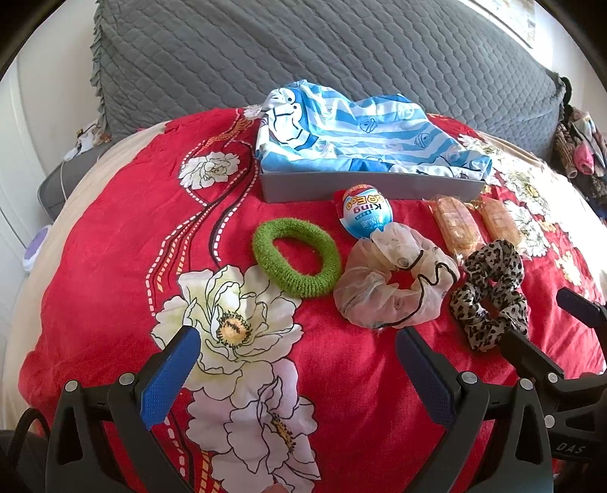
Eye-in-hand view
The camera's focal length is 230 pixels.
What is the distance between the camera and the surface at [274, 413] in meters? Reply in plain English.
Maybe 0.119 m.

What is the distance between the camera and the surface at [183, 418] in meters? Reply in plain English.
Maybe 0.111 m.

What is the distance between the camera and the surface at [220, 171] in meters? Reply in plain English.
Maybe 0.288 m.

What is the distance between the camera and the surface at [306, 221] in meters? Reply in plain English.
Maybe 0.216 m.

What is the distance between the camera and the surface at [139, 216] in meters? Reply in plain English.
Maybe 0.230 m.

